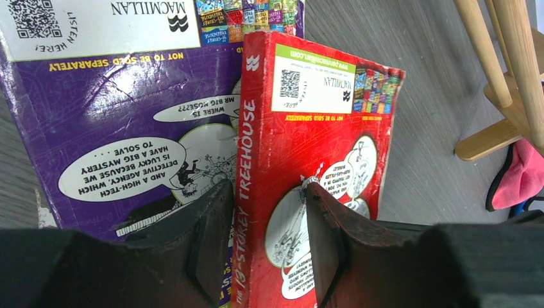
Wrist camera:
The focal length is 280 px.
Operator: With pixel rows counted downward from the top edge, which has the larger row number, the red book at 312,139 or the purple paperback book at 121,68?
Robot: the red book
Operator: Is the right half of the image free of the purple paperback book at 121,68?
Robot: yes
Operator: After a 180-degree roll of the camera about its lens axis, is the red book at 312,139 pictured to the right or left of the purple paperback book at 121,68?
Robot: left
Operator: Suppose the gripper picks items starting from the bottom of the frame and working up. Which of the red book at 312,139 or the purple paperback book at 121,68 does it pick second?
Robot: the purple paperback book
